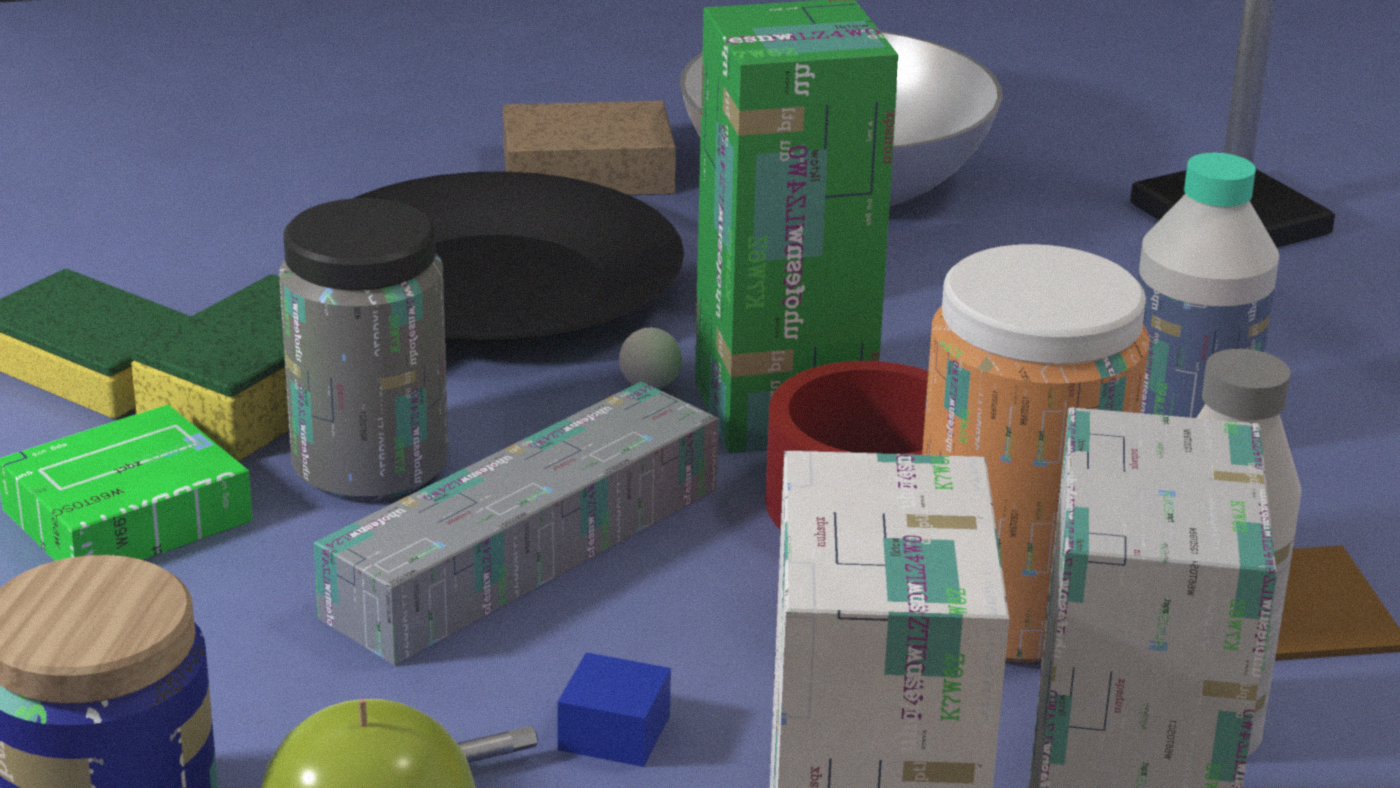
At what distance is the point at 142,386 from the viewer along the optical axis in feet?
3.806

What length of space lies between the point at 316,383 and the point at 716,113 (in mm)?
213

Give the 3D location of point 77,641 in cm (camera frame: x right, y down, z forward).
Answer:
(-21.1, 8.4, 85.5)

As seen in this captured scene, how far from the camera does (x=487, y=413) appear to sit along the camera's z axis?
3.912 ft

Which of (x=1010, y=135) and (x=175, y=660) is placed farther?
(x=1010, y=135)

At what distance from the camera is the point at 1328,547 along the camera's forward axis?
43.22 inches

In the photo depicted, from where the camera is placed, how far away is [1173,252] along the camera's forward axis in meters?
1.131

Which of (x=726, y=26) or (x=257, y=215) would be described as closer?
(x=726, y=26)

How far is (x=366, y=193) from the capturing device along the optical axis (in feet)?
4.441

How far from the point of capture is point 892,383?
1.139 metres

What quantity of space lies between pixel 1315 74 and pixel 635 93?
43.2 centimetres

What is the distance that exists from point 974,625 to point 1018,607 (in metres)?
0.225

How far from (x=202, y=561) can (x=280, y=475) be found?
7.6 centimetres

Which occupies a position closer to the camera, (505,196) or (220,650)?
(220,650)

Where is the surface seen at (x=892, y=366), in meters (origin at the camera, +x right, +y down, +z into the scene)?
(0.087, -0.012, 1.141)

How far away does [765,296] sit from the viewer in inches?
44.40

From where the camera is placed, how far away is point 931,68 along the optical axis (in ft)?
4.799
